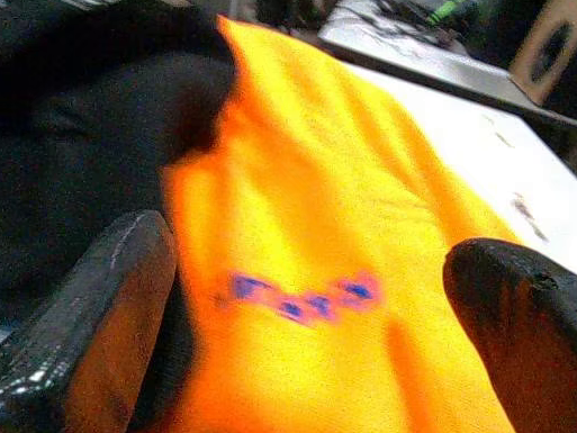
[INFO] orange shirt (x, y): [304, 196]
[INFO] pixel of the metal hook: Not in this picture.
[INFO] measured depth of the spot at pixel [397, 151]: 0.230 m.
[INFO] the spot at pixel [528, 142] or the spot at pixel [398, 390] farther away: The spot at pixel [528, 142].
